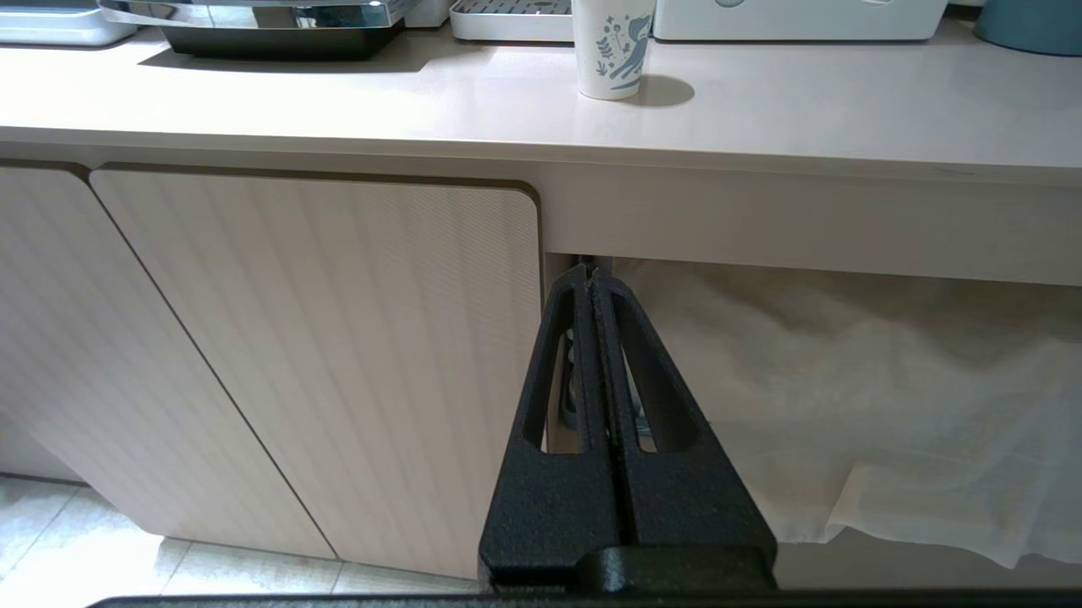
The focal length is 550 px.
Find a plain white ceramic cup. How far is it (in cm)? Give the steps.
Position in the image: (614, 70)
Opposite edges: (576, 49), (647, 49)
Span in the image = 647 - 576 = 71 px
True span ≈ 5.7 cm
Depth = focal length · true span / span in the image = 550 · 5.7 / 71 = 44.2 cm
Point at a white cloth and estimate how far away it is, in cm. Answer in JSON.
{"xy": [884, 385], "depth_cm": 66.2}
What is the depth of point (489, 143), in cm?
41.5
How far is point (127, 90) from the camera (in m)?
0.515
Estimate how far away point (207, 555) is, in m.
1.081
